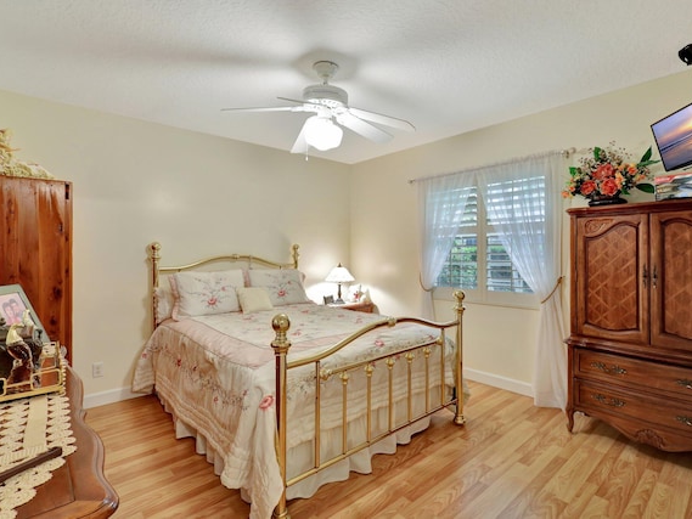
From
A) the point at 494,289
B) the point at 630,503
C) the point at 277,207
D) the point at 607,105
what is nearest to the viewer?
the point at 630,503

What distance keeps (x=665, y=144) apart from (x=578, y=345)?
4.75 ft

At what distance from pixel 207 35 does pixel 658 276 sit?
305cm

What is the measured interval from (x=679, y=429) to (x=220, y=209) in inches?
157

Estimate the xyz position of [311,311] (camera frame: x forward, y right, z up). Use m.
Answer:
(3.44, -0.31, -0.49)

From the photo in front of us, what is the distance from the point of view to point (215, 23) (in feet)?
6.52

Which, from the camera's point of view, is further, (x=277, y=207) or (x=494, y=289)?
(x=277, y=207)

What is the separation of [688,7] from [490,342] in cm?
276

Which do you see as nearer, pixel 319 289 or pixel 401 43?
pixel 401 43

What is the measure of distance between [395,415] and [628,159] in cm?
254

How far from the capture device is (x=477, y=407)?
3.10 meters

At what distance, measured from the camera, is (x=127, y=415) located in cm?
305

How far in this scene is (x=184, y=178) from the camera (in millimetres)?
3649

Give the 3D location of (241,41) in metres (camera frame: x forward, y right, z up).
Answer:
(2.15, -0.60, 1.25)

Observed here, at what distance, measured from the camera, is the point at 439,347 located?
8.79 feet

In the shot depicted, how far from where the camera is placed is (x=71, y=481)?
2.65 feet

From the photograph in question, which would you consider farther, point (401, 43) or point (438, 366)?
point (438, 366)

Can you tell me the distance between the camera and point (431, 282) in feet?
13.3

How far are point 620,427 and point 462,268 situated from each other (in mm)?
1872

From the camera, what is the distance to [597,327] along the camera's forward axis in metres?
2.51

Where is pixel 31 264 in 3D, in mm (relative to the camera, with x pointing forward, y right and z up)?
(2593, -2148, -34)

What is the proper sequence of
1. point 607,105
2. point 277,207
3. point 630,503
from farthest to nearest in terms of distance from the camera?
point 277,207, point 607,105, point 630,503

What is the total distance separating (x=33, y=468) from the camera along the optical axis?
2.74 ft
